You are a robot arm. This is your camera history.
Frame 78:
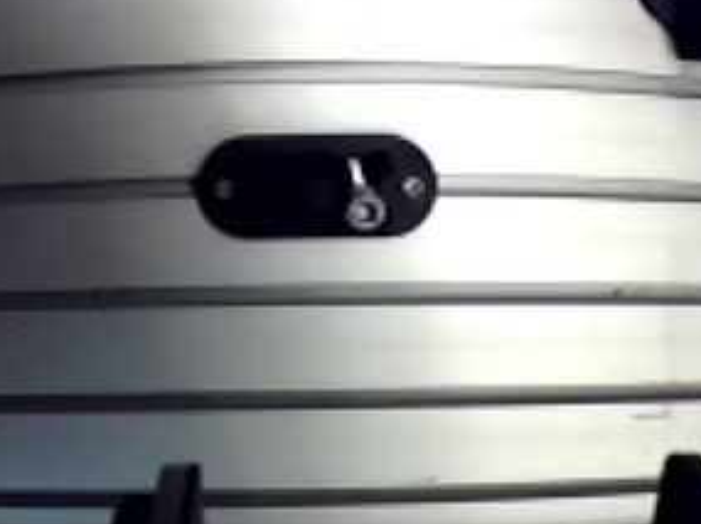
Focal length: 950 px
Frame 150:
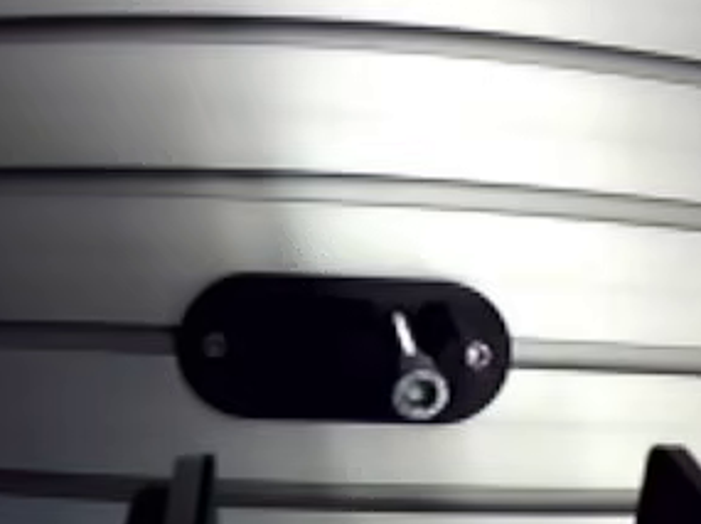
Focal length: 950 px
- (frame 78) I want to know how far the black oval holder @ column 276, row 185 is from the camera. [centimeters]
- ~39.7 cm
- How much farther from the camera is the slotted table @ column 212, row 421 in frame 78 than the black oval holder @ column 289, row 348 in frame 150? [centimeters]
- 16.1 cm
